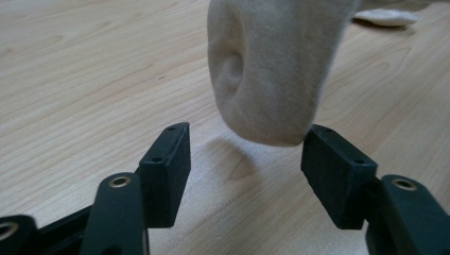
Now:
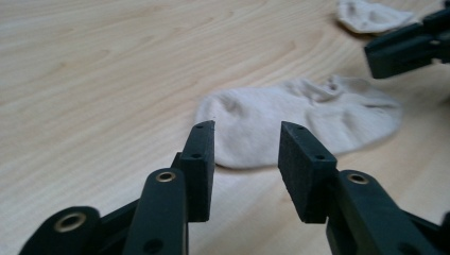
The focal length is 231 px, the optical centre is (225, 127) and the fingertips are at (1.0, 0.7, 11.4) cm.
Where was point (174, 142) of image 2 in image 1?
[119, 124]
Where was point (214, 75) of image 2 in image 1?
[172, 58]
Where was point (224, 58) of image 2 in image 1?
[184, 41]
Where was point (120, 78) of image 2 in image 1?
[70, 62]
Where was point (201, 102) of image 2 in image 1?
[154, 85]
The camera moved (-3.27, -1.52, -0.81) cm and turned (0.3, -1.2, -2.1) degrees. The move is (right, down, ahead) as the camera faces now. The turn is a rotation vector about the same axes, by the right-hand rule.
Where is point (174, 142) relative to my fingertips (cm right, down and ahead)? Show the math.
Same point in image 1: (119, 124)
Lens distortion: small
Corrected for the turn = (119, 124) rotated by (-0.3, 1.2, 2.1) degrees = (125, 121)
Disparity in x = 125 - 174 = -49 px
Pixels from centre = 125 - 225 = -100 px
Depth = (focal length · move right - pixels from centre · move ahead) / disparity = (231 · (-3.27) - (-100) · (-0.81)) / (-49) = (-755.37 - 81) / (-49) = -836.37 / (-49) = 17.1 cm
Right of the camera = (x - centre x) · depth / focal length = (174 - 225) · 17.1 / 231 = -3.8 cm
Down from the camera = (y - centre y) · depth / focal length = (142 - 127) · 17.1 / 231 = 1.1 cm
From the fingertips = (right, down, depth) - fingertips = (-3.8, 1.1, 17.1) - (1.0, 0.7, 11.4) = (-4.8, 0.4, 5.7) cm
Between the fingers? no
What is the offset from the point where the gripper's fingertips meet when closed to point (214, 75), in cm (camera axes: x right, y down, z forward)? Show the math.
Same point in image 1: (172, 58)
Lens distortion: small
Corrected for the turn = (172, 58) rotated by (-0.3, 1.2, 2.1) degrees = (180, 58)
Disparity in x = 180 - 214 = -34 px
Pixels from centre = 180 - 225 = -45 px
Depth = (focal length · move right - pixels from centre · move ahead) / disparity = (231 · (-3.27) - (-45) · (-0.81)) / (-34) = (-755.37 - 36.45) / (-34) = -791.82 / (-34) = 23.3 cm
Right of the camera = (x - centre x) · depth / focal length = (214 - 225) · 23.3 / 231 = -1.1 cm
Down from the camera = (y - centre y) · depth / focal length = (75 - 127) · 23.3 / 231 = -5.2 cm
From the fingertips = (right, down, depth) - fingertips = (-1.1, -5.2, 23.3) - (1.0, 0.7, 11.4) = (-2.1, -5.9, 11.9) cm
Between the fingers? no
